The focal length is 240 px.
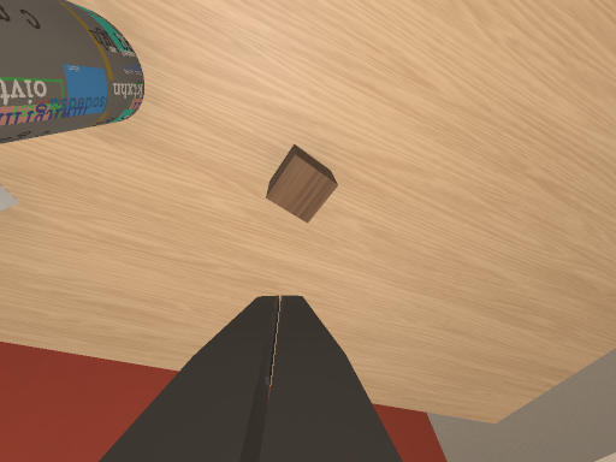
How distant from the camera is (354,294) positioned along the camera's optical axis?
292 millimetres

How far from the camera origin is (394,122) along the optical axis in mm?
198

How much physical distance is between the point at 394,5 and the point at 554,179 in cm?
21.7

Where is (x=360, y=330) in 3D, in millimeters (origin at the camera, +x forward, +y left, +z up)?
(326, -70, -132)

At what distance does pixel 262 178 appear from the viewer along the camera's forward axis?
215mm

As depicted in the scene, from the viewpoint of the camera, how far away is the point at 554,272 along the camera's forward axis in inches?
11.64

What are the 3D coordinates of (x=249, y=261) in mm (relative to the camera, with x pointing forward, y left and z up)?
(258, 62, -32)

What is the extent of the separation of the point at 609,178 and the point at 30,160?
51.5 cm

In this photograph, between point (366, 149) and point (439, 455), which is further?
point (439, 455)

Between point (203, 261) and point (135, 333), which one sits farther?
point (135, 333)

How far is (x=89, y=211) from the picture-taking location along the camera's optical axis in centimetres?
21.9

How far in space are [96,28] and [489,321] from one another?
0.478 metres

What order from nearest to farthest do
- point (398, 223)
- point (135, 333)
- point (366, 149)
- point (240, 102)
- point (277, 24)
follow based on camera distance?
point (277, 24)
point (240, 102)
point (366, 149)
point (398, 223)
point (135, 333)

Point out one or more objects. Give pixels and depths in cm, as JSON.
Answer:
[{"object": "block", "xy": [301, 184], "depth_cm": 17.9}, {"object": "can", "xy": [63, 70], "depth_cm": 10.9}]

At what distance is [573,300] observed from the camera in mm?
324

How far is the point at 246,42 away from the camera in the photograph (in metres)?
0.167

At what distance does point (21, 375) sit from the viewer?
399 mm

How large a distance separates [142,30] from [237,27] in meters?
0.062
